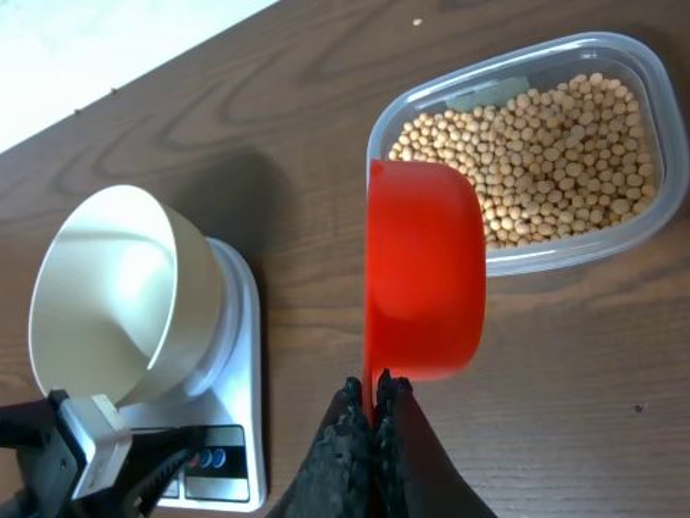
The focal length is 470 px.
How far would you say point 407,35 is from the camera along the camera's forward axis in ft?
1.25

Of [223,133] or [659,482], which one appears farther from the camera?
[223,133]

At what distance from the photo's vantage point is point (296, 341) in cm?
36.9

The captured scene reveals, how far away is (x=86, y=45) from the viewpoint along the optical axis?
51.2cm

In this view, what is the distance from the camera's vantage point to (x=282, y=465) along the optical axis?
0.35 metres

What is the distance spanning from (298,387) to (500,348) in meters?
0.16

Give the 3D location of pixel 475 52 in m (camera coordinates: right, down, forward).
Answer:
(0.098, -0.155, 0.346)

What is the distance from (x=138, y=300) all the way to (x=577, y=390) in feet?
1.14

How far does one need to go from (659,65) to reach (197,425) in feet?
1.25

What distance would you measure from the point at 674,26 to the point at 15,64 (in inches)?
24.97

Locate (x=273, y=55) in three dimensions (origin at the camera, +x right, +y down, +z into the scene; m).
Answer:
(-0.069, -0.199, 0.456)

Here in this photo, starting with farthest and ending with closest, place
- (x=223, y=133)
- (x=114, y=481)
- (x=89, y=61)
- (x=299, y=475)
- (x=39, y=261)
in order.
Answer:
(x=39, y=261) > (x=89, y=61) > (x=223, y=133) > (x=114, y=481) > (x=299, y=475)

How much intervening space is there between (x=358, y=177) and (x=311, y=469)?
321 millimetres

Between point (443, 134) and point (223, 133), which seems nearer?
point (443, 134)

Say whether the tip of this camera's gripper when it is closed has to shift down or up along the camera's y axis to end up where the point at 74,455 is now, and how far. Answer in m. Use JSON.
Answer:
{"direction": "down", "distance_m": 0.070}

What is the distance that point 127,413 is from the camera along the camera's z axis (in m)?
0.41

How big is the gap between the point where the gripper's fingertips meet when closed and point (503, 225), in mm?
189

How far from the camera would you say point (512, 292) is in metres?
0.29

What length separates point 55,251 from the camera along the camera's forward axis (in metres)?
0.38

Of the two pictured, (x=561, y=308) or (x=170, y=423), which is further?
(x=170, y=423)

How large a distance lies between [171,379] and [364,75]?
284mm

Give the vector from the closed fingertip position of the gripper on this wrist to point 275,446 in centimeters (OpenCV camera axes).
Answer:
(-5.6, 10.9, 26.3)

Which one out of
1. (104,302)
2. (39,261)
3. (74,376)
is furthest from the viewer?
(39,261)

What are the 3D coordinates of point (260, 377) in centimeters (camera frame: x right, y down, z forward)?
(-6.5, 9.2, 36.5)

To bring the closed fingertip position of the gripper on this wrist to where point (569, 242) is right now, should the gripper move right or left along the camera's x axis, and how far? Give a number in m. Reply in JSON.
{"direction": "right", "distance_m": 0.104}

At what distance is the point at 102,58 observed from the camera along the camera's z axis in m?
0.53

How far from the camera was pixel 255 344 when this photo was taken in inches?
14.47
